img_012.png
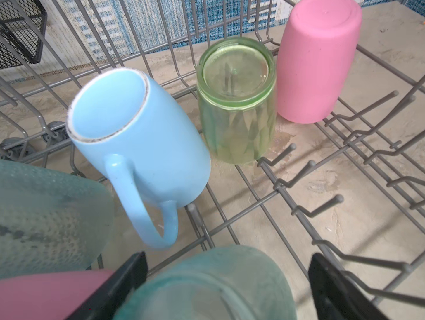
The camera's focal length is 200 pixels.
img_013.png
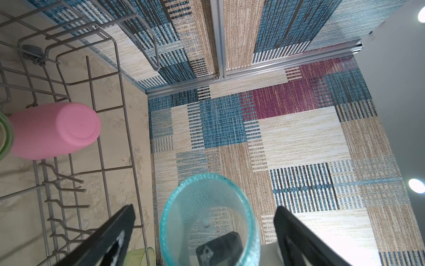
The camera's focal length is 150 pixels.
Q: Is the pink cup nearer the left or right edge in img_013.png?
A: Left.
